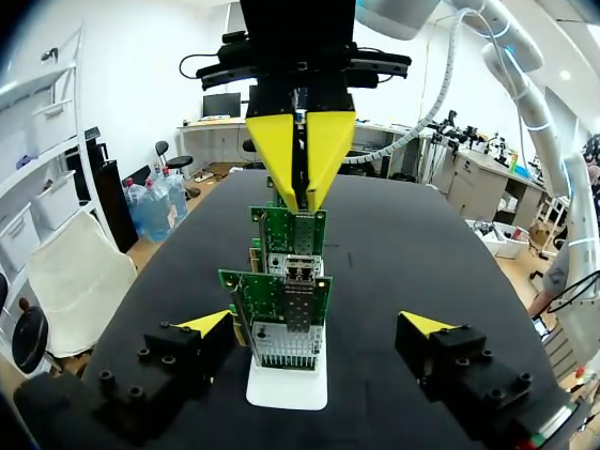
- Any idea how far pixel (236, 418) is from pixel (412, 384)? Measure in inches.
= 7.4
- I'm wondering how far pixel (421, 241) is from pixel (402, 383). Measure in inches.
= 11.8
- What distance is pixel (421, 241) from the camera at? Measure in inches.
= 16.0
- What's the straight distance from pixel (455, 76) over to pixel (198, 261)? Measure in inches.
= 134.2
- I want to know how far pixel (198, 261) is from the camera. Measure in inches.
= 13.5
